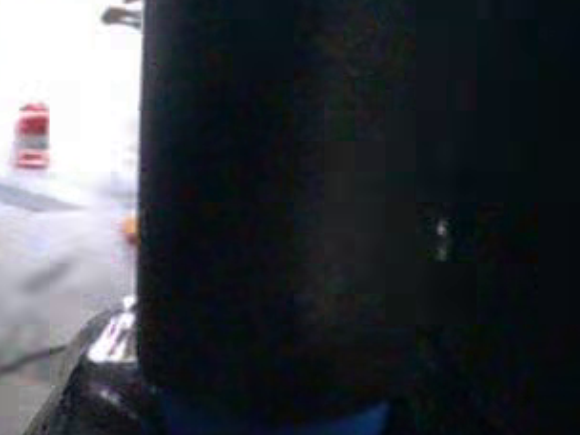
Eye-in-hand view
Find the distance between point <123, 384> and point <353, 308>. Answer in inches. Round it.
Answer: 1 inch
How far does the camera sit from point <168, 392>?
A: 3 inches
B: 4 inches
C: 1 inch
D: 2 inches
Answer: A: 3 inches
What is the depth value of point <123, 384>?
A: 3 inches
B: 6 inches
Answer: A: 3 inches
